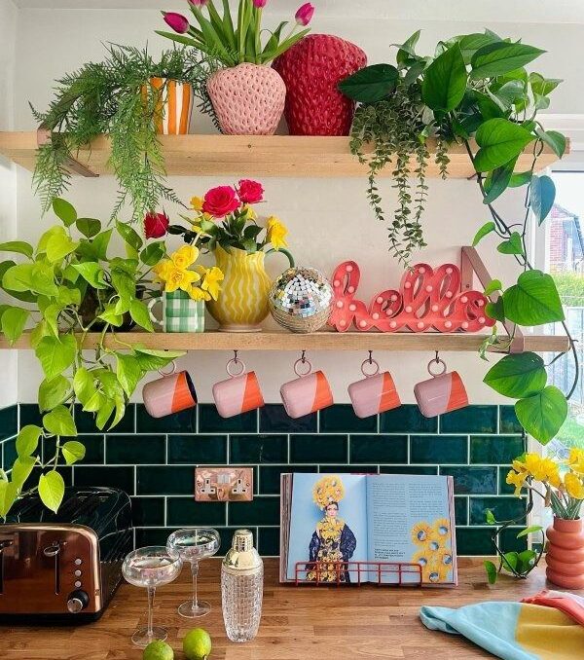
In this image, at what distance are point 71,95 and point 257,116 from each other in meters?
0.41

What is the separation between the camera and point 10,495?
1398 millimetres

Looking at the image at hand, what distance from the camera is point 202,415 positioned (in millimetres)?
1754

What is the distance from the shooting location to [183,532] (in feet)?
5.07

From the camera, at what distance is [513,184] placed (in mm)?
1442

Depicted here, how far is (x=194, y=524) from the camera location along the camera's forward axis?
1759mm

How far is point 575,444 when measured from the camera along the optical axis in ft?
6.29

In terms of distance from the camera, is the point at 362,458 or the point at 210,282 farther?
the point at 362,458

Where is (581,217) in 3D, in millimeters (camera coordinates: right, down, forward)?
(825, -320, 1895)

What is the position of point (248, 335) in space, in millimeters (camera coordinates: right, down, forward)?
(-93, 12, 1435)

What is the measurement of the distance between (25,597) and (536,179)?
139 cm

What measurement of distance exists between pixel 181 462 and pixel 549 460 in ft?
3.04

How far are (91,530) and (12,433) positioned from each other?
1.53 feet

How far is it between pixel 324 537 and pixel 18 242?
1.00 meters

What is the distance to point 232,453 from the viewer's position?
176 cm

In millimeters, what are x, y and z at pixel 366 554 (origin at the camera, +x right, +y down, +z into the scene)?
(181, 546, 1617)

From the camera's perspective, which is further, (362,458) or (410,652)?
(362,458)

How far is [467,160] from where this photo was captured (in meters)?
1.51

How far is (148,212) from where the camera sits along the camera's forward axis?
156 centimetres

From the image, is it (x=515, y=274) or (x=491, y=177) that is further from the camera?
(x=515, y=274)

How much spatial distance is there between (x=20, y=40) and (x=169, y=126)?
59 cm
